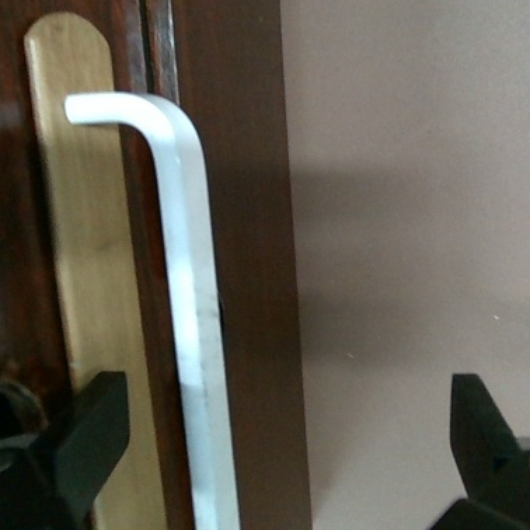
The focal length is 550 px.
### how much sideways and how much vertical for the gripper to target the handle
(A) 28 mm to the left and 81 mm up (B) 28 mm to the left and 81 mm down (C) 28 mm to the right and 81 mm down (D) 28 mm to the right and 81 mm up
A

### Distance of the handle from the lens?
(A) 30 mm (B) 136 mm (C) 82 mm (D) 49 mm
B

